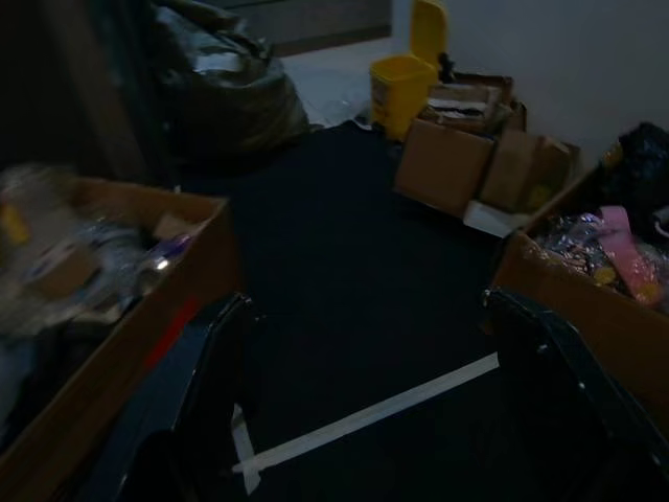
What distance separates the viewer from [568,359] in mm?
77

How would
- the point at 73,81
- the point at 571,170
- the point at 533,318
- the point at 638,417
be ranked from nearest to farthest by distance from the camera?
the point at 638,417
the point at 533,318
the point at 73,81
the point at 571,170

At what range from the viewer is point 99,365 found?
38.8 cm

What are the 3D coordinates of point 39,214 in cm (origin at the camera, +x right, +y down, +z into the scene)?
(-39.0, -4.6, 55.6)

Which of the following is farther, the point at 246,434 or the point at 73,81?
the point at 246,434

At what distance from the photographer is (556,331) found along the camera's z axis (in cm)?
8.4

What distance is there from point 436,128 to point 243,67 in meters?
0.67

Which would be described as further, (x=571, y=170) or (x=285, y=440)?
(x=571, y=170)

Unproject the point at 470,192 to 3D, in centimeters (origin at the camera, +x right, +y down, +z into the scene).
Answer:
(36.2, -15.6, 116.9)

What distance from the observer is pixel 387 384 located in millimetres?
916

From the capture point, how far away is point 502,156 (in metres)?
1.11

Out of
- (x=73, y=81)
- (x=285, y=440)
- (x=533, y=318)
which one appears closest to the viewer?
(x=533, y=318)

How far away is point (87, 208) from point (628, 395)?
25.95 inches

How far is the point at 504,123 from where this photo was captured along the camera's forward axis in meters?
1.17

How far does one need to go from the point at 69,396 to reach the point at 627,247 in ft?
2.56

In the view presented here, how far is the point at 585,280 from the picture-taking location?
70.3 centimetres

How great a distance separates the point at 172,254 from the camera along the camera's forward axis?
510 millimetres

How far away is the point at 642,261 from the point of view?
26.86 inches

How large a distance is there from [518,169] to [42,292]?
3.351 ft

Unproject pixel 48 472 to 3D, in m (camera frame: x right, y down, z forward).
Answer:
(-0.241, 0.185, 0.356)

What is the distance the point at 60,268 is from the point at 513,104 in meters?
1.20

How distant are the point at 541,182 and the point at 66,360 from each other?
1.07m

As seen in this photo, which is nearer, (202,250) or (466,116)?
(202,250)
